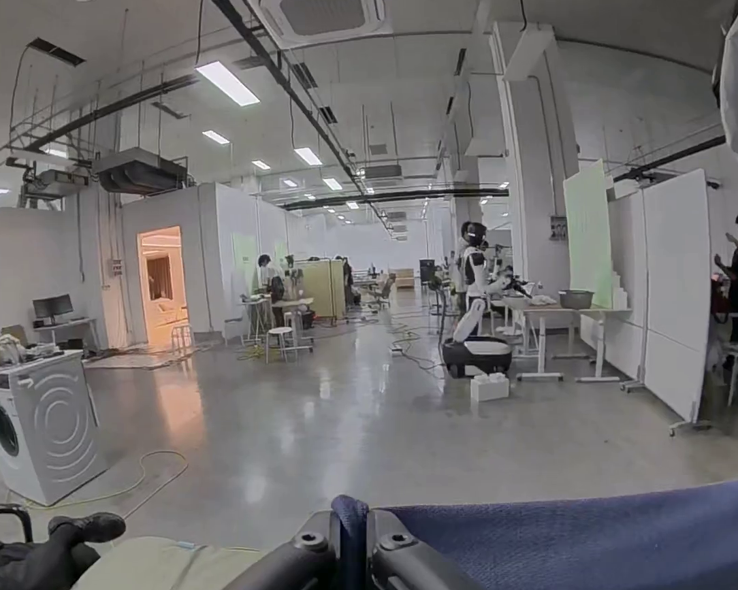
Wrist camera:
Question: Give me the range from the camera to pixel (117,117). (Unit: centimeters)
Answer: I'd say 526.1 centimeters.

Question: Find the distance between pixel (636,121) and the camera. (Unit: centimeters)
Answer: Close to 529.6 centimeters.

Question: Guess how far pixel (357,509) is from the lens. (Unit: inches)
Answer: 3.8 inches or so.

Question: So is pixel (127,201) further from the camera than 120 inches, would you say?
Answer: yes

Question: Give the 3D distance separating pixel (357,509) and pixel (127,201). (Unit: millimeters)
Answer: 7744 millimeters or so.

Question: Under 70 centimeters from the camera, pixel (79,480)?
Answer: no

